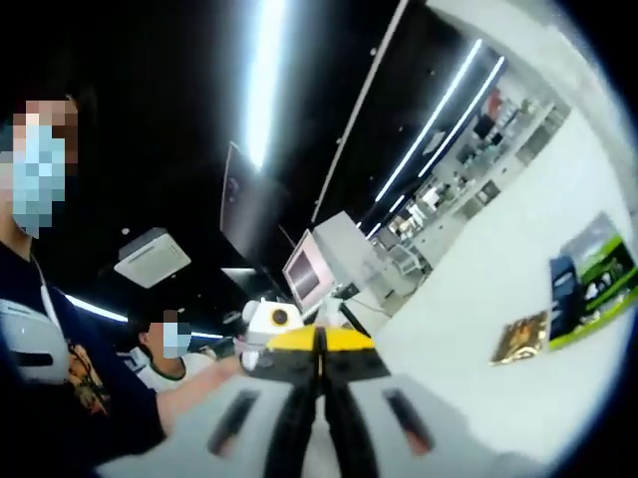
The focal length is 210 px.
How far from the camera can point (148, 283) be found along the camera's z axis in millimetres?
2189

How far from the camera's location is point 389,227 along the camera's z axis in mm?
5113

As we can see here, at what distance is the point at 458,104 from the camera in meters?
3.190

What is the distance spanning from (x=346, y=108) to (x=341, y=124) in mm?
296

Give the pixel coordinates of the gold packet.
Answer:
(519,337)

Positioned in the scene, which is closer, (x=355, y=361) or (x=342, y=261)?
(x=355, y=361)

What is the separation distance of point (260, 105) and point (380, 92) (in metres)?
1.821

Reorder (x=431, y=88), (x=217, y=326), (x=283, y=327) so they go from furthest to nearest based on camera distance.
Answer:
1. (x=217, y=326)
2. (x=431, y=88)
3. (x=283, y=327)

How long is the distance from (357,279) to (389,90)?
353.3 cm

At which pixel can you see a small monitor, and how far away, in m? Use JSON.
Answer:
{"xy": [304, 270], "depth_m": 0.842}

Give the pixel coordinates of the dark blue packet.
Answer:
[562,296]

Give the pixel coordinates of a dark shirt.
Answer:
(70, 388)

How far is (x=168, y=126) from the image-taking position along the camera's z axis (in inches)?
57.34

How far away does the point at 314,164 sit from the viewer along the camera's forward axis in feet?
10.629

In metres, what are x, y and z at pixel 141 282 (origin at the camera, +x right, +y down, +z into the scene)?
(-2.446, 0.639, 2.062)

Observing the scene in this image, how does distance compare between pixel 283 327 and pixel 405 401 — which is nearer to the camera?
pixel 405 401

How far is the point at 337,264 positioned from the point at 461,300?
13.596 ft

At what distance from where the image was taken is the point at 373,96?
2505 millimetres

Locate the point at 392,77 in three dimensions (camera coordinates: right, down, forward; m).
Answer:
(1.087, -2.341, 2.273)

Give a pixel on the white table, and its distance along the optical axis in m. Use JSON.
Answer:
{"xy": [478, 329], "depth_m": 0.199}

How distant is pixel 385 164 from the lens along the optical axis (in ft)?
13.909

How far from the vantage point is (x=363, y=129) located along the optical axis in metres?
3.066
